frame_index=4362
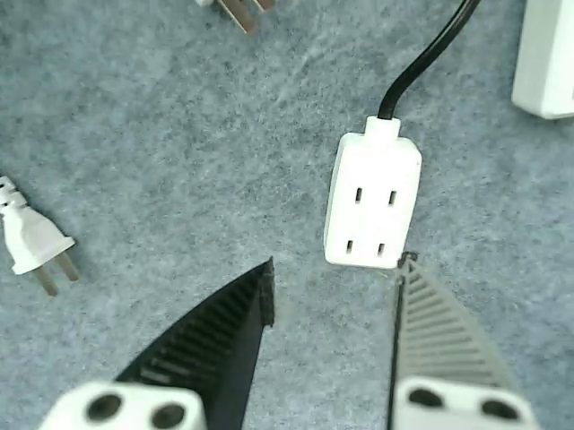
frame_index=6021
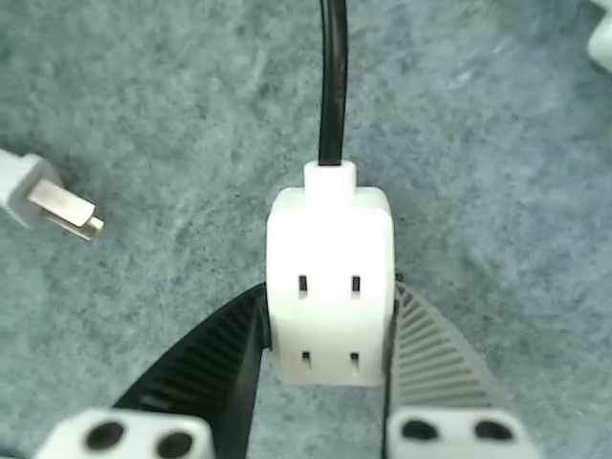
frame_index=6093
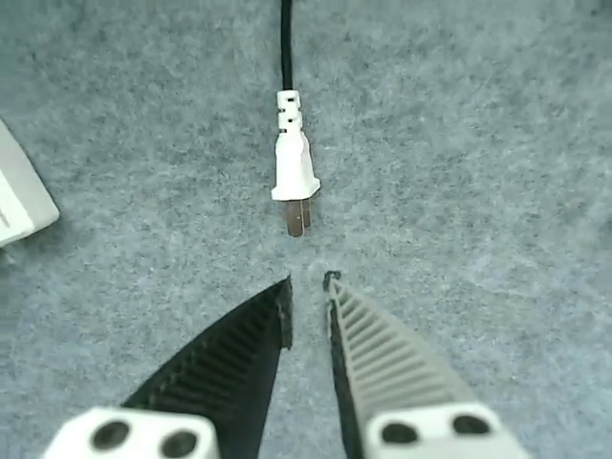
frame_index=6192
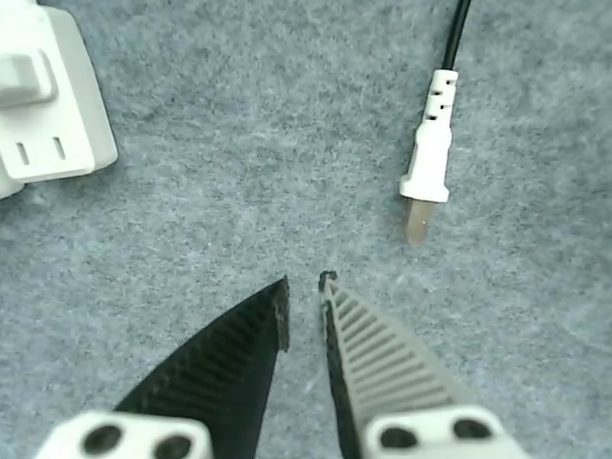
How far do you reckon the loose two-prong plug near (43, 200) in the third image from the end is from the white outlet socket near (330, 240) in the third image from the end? 7 cm
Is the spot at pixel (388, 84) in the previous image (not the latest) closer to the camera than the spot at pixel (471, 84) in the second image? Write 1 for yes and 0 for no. 0
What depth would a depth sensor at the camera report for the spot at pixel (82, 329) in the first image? 21 cm
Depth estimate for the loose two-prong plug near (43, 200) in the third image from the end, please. 10 cm
